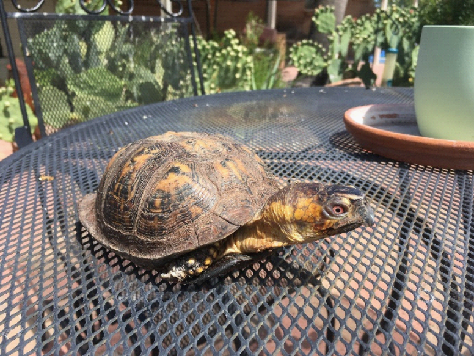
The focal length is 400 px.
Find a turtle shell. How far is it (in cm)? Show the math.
Position in the image: (176, 196)
Opposite edges: (82, 223), (267, 168)
Size in pixels = sqrt((267 - 82)**2 + (223 - 168)**2) = 193 px
Actual size ~ 12.5 cm
Depth = focal length * actual size / size in pixels = 400 * 12.5 / 193 = 25.9 cm
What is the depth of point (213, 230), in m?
0.238
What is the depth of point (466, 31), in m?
0.277
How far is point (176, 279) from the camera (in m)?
0.239
